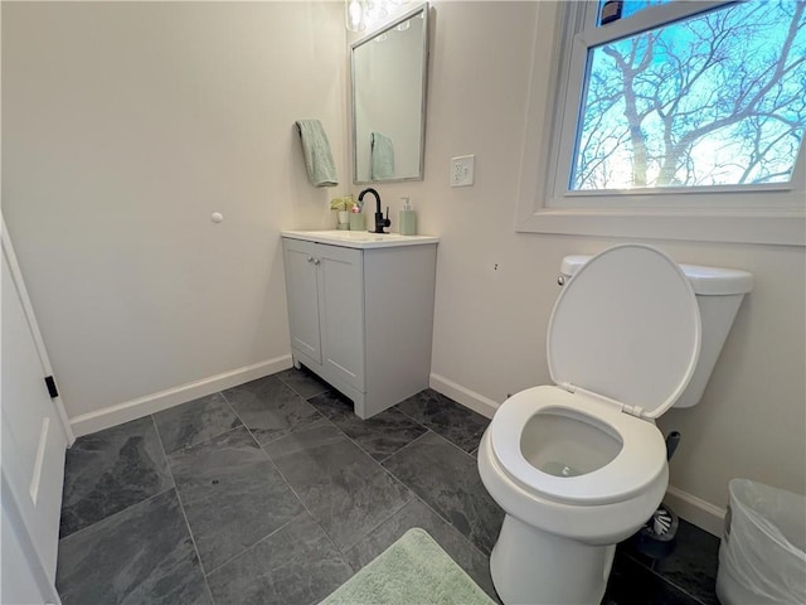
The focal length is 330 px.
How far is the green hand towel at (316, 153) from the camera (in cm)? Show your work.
Edges: (308, 119), (324, 187)
Physical size ≈ 37.4 cm
Size in the image = √((324 − 308)² + (187 − 119)²) = 70 px
Distance = focal length × physical size ÷ size in the image = 330 × 37.4 ÷ 70 = 176.3 cm
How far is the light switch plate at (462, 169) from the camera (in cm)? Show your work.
Edges: (461, 155), (461, 187)
Physical size ≈ 13.7 cm
Size in the image = 187 − 155 = 32 px
Distance = focal length × physical size ÷ size in the image = 330 × 13.7 ÷ 32 = 141.3 cm
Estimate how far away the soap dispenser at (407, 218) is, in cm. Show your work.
Edges: (407, 197), (407, 235)
Physical size ≈ 19.2 cm
Size in the image = 235 − 197 = 38 px
Distance = focal length × physical size ÷ size in the image = 330 × 19.2 ÷ 38 = 166.7 cm
